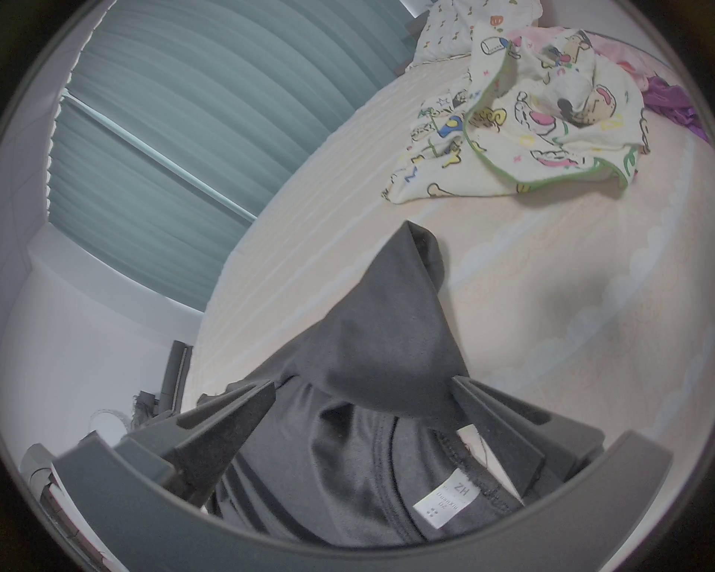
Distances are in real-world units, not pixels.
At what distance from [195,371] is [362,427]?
87.1cm

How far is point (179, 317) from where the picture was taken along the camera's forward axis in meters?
1.763

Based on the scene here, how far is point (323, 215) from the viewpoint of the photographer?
337mm

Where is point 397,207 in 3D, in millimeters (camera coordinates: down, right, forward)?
(-89, 46, 204)

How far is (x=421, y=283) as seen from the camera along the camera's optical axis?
129mm

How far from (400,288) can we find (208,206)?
5.610 feet

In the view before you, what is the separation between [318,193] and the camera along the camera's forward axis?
1.407 feet

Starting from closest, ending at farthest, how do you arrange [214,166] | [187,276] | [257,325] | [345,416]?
[345,416], [257,325], [214,166], [187,276]

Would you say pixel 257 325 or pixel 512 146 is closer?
pixel 512 146

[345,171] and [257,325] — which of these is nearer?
[257,325]

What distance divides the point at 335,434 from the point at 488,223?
0.626ft

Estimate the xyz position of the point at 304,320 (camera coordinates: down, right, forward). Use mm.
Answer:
(41, -64, 229)

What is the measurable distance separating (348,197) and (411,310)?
0.250 metres

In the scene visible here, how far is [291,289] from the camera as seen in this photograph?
291 millimetres

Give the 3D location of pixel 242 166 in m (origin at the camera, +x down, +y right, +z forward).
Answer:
(-0.831, -0.785, 1.075)

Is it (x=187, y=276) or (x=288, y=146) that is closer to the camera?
(x=288, y=146)

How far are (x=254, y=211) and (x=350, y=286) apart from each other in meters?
1.520

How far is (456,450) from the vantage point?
7.7 centimetres

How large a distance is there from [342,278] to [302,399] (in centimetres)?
13.1

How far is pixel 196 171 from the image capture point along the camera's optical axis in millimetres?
986

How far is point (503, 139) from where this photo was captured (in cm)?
10.2

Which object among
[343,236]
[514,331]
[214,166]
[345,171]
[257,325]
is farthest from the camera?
[214,166]

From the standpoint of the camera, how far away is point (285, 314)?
269 millimetres
